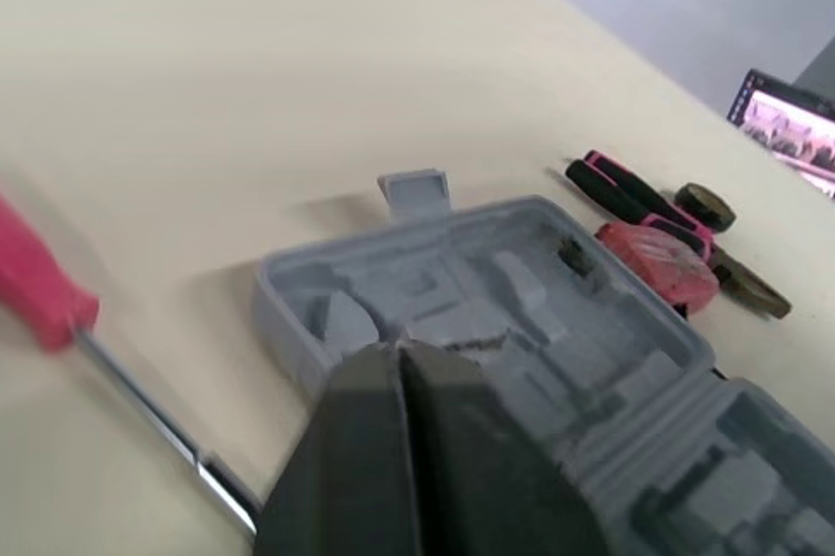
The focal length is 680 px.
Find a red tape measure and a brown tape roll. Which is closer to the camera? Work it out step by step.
Red tape measure: pixel (658, 264), depth ≈ 35.4 cm
Brown tape roll: pixel (705, 202), depth ≈ 43.6 cm
Depths: 35.4 < 43.6
Closer: red tape measure
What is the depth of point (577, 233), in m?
0.335
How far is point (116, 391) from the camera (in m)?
0.184
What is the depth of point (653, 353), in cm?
29.1
